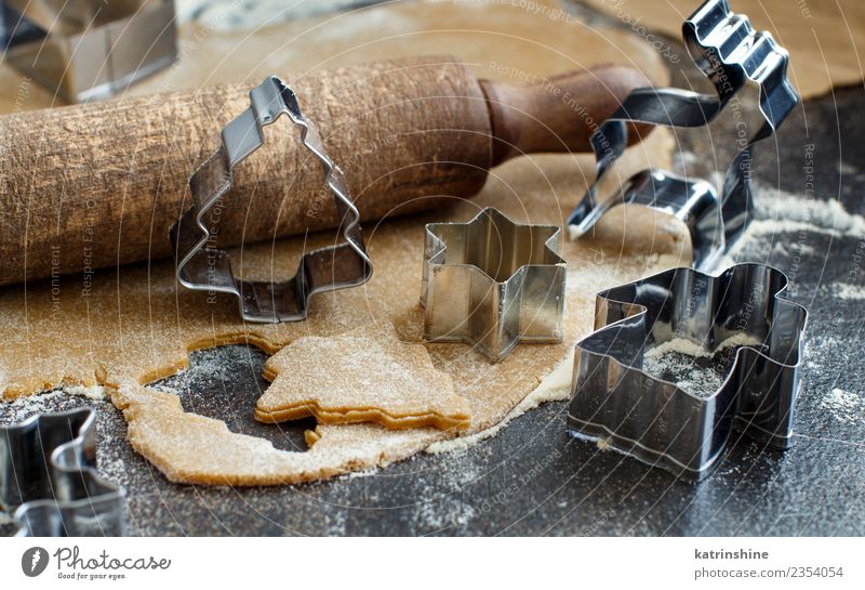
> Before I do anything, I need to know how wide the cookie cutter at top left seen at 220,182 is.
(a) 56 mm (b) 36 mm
(a) 56 mm
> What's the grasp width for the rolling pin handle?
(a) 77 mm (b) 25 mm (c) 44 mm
(b) 25 mm
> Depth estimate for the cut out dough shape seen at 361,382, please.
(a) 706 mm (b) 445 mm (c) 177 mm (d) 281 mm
(b) 445 mm
